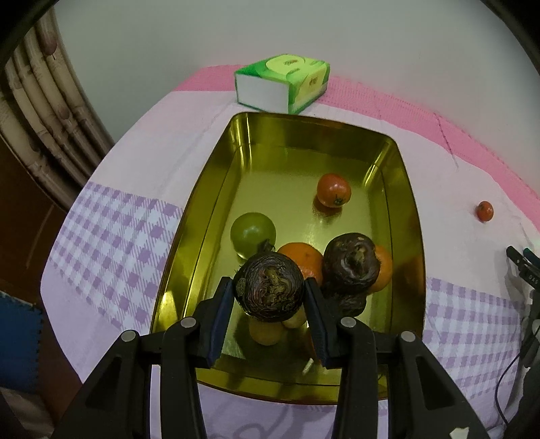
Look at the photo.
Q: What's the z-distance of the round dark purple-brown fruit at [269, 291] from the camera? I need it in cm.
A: 10.1 cm.
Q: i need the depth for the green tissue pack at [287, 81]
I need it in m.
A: 0.211 m.
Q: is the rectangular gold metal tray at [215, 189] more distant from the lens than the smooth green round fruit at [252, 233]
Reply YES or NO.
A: YES.
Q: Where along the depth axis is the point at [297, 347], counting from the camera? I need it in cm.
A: 14.0 cm.
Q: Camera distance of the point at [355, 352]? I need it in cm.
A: 5.7 cm.
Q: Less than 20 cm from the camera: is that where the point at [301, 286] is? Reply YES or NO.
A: YES.
